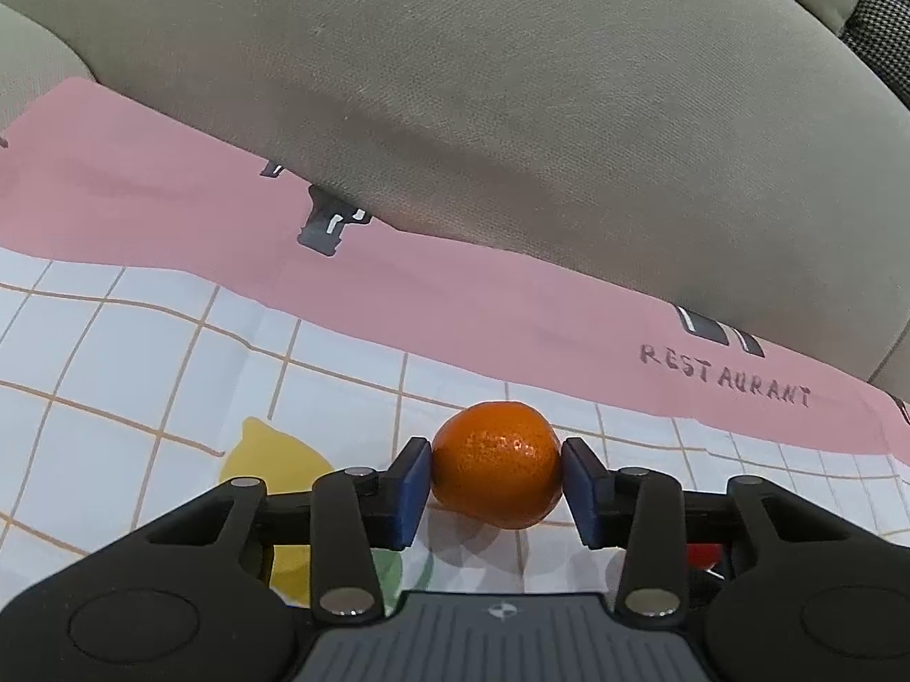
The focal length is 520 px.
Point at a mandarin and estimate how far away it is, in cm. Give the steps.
Position in the image: (497, 453)
Endpoints: (496, 401), (496, 526)
Apparent size = 526 - 401 = 125 px
True size: about 3.8 cm
Depth = focal length * true size / apparent size = 520 * 3.8 / 125 = 15.8 cm
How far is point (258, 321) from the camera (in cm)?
19.7
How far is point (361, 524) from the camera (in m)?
0.083
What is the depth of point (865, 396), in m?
0.409
